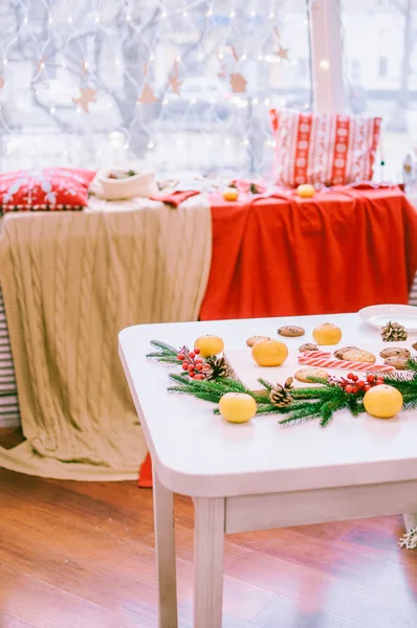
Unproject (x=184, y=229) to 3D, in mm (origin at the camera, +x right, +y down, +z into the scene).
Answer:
(-79, -284, 2729)

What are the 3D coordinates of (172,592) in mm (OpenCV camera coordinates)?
(-71, 545, 1579)

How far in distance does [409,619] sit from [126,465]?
102cm

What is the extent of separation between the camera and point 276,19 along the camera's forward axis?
10.5ft

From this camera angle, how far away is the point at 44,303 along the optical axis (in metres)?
2.64

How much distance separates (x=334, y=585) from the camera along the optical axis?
6.18ft

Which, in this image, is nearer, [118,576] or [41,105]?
[118,576]

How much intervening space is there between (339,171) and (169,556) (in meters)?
2.02

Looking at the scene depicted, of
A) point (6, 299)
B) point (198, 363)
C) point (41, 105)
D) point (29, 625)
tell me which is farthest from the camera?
point (41, 105)

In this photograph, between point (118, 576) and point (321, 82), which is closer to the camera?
point (118, 576)

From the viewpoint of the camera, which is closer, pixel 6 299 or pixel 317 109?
pixel 6 299

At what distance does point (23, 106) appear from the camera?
3.13 m

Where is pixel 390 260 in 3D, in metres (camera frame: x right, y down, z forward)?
(0.66, -0.19, 2.92)

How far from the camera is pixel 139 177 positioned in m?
2.85

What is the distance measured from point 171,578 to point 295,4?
2.45 m

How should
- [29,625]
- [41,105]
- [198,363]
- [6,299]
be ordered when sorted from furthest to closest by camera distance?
1. [41,105]
2. [6,299]
3. [29,625]
4. [198,363]

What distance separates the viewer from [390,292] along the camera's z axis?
2941 mm

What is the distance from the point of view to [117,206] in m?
2.75

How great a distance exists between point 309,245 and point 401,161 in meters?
0.82

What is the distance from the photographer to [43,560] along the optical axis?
6.58 feet

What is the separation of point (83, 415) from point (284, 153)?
1.32m

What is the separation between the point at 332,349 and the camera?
159 centimetres

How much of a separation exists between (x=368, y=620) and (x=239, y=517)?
806mm
